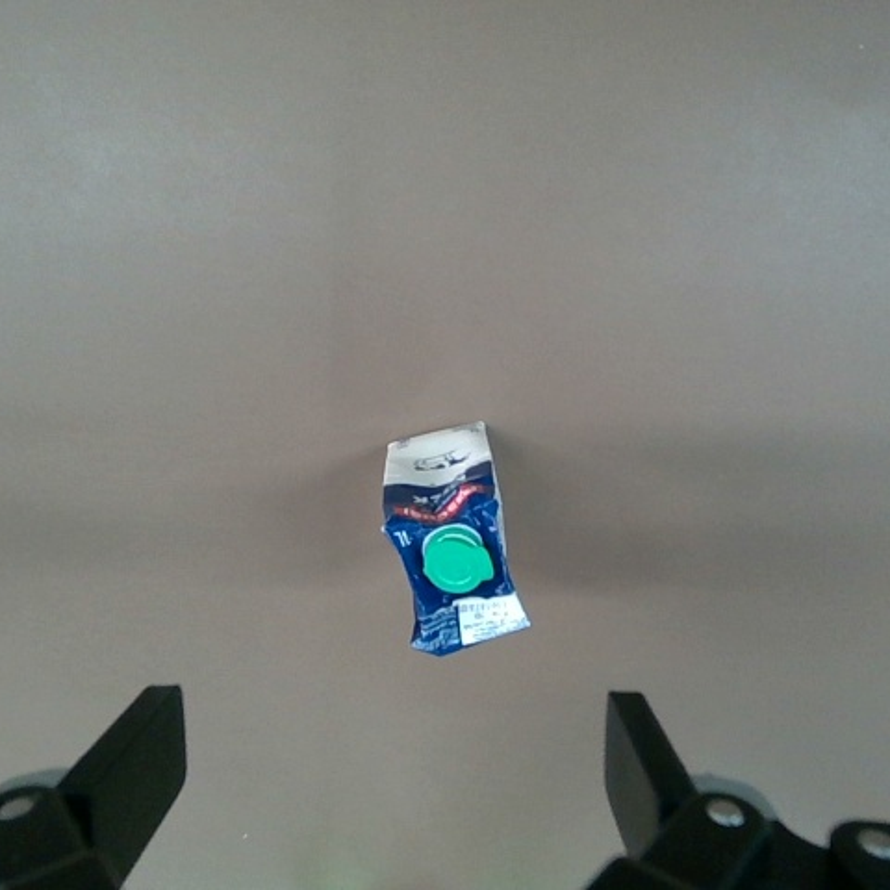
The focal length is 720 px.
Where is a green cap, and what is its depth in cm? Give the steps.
Pixel: (458, 564)
Opposite edges: (439, 528), (470, 590)
Size in the image = sqrt((470 - 439)**2 + (590 - 528)**2) = 69 px
True size ~ 3.4 cm
Depth = focal length * true size / size in the image = 720 * 3.4 / 69 = 35.5 cm
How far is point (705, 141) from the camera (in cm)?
49.6
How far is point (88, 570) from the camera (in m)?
0.56
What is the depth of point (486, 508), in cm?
36.8
